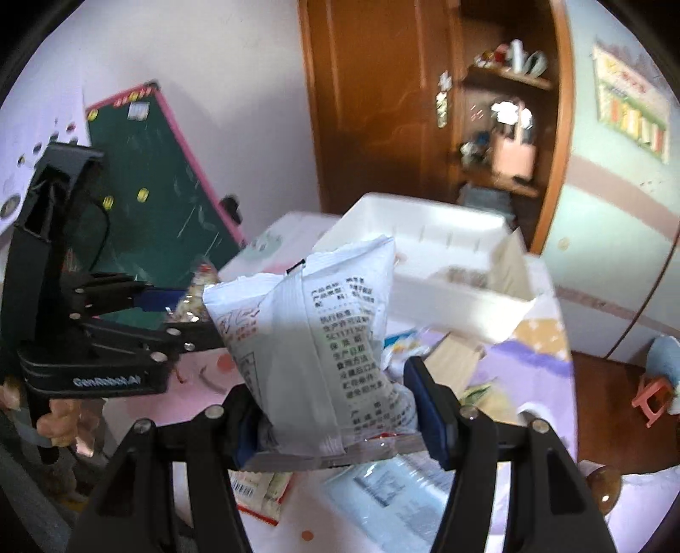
**Question:** Depth reading at the spot at pixel (120, 318)? I need it in metres.
**Answer:** 0.460 metres

**Question:** Between the spot at pixel (383, 275) and the spot at pixel (231, 245), what's closest to the camera?
**Answer:** the spot at pixel (383, 275)

**Question:** Roughly how far is the spot at pixel (221, 369) from the spot at pixel (375, 159) in the actual scene? I need it in metres.
**Answer:** 1.502 metres

